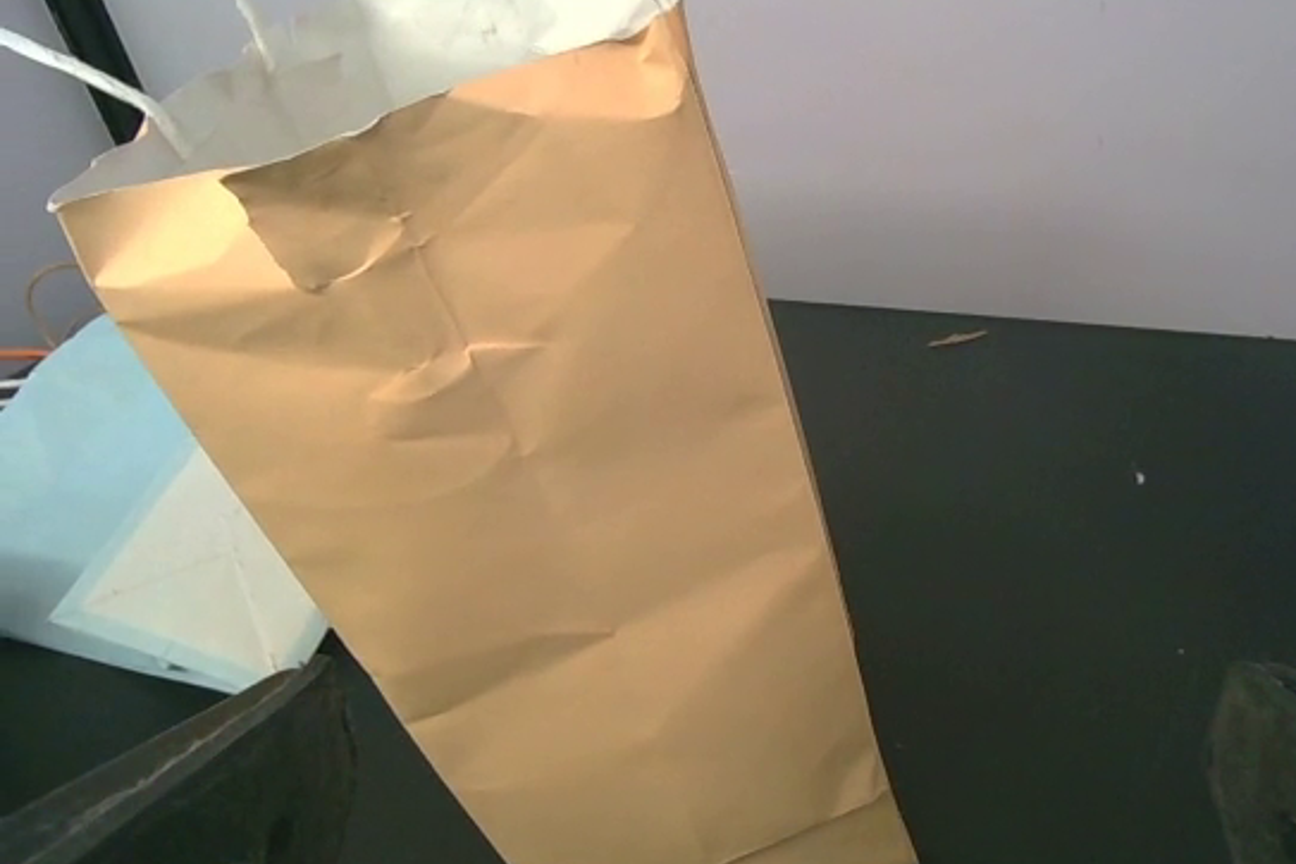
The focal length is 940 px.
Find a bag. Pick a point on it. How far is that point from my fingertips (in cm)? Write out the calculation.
Where the fingertips would meet: pixel (781, 717), depth ≈ 9.6 cm
Bag: pixel (421, 258), depth ≈ 16.2 cm
Ahead = object depth − fingertip depth = 16.2 − 9.6 = 6.6 cm
Right of the fingertips ≈ -6.1 cm
Down from the fingertips ≈ -5.6 cm
Total distance = √(ahead² + right² + down²) = √(6.6² + (-6.1)² + (-5.6)²) = 10.6 cm
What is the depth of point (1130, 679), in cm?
36.7
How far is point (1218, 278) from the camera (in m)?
0.58
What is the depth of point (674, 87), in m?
0.16
